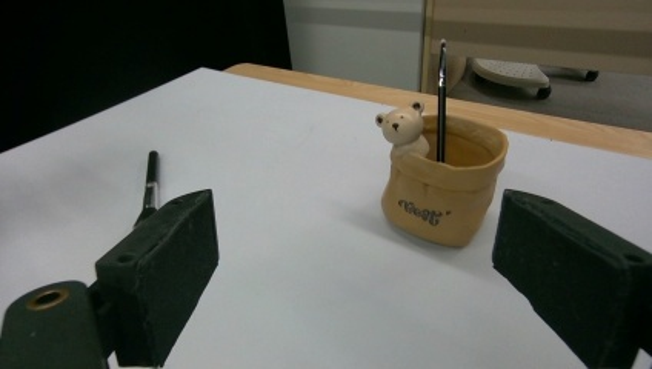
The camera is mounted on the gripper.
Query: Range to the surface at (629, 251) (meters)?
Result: 0.063 meters
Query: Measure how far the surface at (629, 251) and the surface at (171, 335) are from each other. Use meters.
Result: 0.093 meters
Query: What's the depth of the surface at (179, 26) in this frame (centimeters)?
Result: 134.3 centimeters
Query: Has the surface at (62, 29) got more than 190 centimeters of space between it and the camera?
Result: no
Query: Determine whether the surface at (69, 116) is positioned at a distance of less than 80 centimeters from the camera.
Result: no
